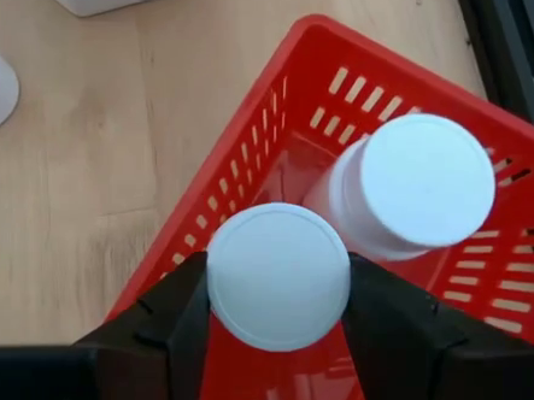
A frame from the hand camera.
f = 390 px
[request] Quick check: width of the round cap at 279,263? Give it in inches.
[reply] It's about 1.3in across.
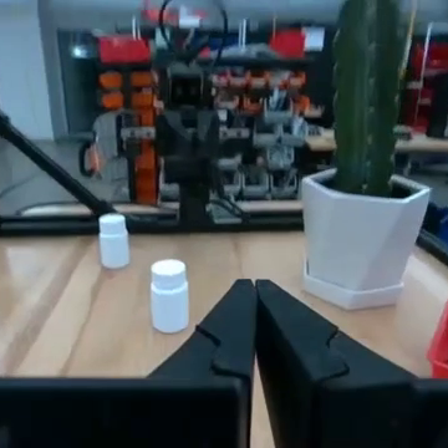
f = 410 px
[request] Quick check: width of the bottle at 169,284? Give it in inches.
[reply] It's about 1.5in across.
